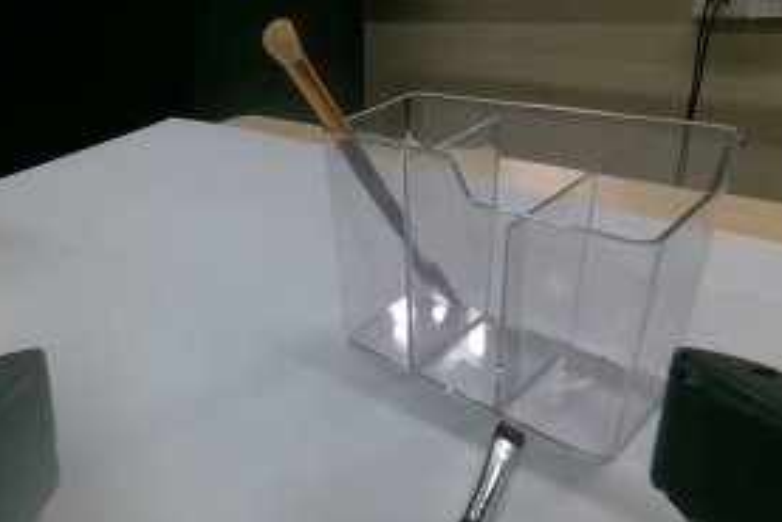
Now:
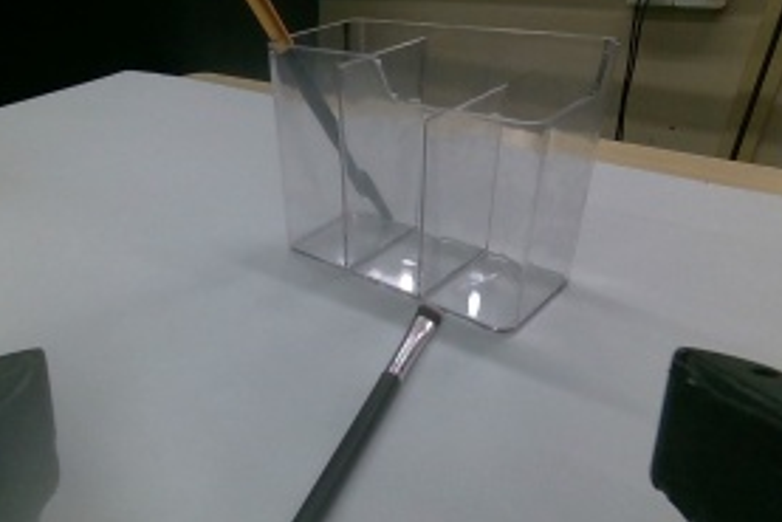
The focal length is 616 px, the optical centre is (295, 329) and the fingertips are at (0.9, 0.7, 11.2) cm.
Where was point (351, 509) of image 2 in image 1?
out of view
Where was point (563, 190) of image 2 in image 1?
[674, 304]
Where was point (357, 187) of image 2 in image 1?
[424, 280]
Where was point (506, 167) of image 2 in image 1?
[608, 285]
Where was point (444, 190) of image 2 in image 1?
[529, 301]
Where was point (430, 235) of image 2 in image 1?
[510, 332]
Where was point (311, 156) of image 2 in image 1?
[370, 237]
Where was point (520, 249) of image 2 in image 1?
[624, 361]
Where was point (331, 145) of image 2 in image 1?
[395, 238]
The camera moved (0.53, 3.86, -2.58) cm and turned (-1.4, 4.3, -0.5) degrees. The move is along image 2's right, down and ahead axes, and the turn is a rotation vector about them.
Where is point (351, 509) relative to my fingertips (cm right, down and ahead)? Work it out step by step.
Match in image 1: out of view, so can't triangulate
Depth ≈ 18.0 cm
Right of the camera = (x - centre x) · depth / focal length = (351 - 295) · 18.0 / 616 = 1.6 cm
Down from the camera = (y - centre y) · depth / focal length = (509 - 329) · 18.0 / 616 = 5.3 cm
From the fingertips = (right, down, depth) - fingertips = (1.6, 5.3, 18.0) - (0.9, 0.7, 11.2) = (0.7, 4.6, 6.8) cm
Would the fingertips close on that exact spot? no
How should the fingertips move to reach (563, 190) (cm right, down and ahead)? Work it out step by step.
Match in image 1: (674, 304)
Lens distortion: small
Without the rotation = (674, 304) rotated by (1.4, -4.3, 0.5) degrees = (614, 293)
Disparity in y = 293 - 190 = 103 px
Pixels from centre = 293 - 329 = -36 px
Depth = (focal length · move down - pixels from centre · move ahead) / disparity = (616 · 3.86 - (-36) · (-2.58)) / 103 = (2377.76 - 92.88) / 103 = 2284.88 / 103 = 22.2 cm
Right of the camera = (x - centre x) · depth / focal length = (563 - 295) · 22.2 / 616 = 9.7 cm
Down from the camera = (y - centre y) · depth / focal length = (190 - 329) · 22.2 / 616 = -5.0 cm
From the fingertips = (right, down, depth) - fingertips = (9.7, -5.0, 22.2) - (0.9, 0.7, 11.2) = (8.8, -5.7, 11.0) cm
Would the fingertips close on that exact spot? no
